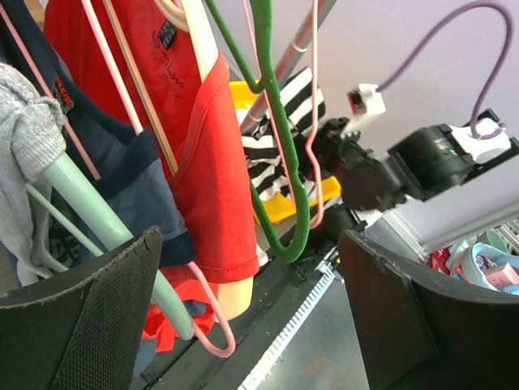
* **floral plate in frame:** 0
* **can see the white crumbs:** 0
* **claw tip to the red shirt seen at (219,162) distance:** 45 mm
* **label position in the image:** (166,32)
